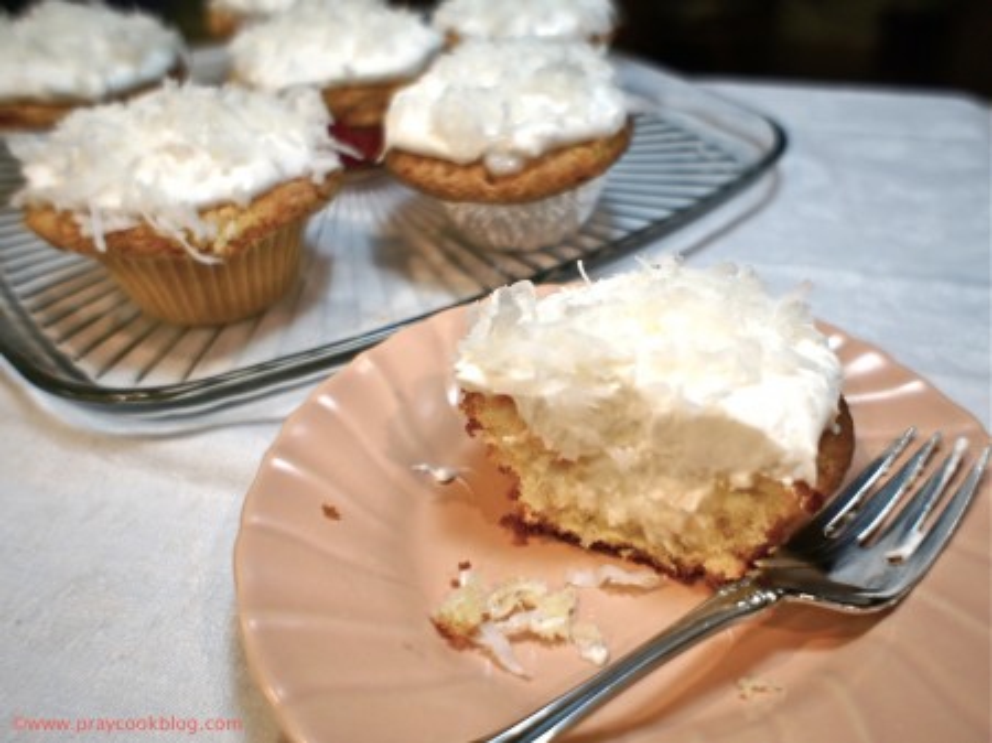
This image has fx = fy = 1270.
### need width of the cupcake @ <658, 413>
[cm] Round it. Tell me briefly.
Around 8 centimetres across.

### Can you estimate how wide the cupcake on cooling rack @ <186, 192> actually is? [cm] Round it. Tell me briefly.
Somewhere near 8 centimetres.

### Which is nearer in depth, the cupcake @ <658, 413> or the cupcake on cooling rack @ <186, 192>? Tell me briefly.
Pretty sure it's the cupcake.

